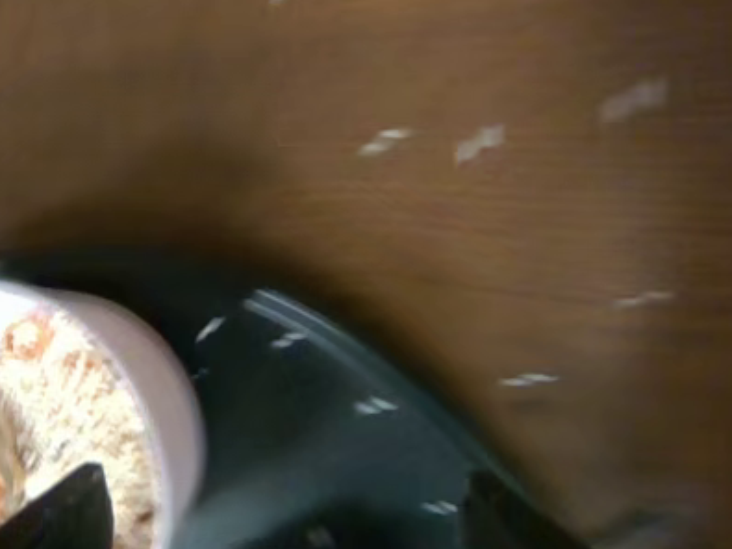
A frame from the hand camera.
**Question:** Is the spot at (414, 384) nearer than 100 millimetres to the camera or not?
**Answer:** nope

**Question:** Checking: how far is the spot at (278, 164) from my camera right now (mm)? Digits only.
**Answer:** 199

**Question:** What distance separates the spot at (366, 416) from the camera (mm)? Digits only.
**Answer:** 197

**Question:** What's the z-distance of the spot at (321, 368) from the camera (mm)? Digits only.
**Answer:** 198

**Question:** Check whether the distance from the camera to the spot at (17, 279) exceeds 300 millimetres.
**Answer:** nope

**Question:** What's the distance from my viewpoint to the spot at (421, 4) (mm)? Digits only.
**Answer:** 185

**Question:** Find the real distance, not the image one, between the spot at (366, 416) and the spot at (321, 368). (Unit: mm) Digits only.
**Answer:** 21

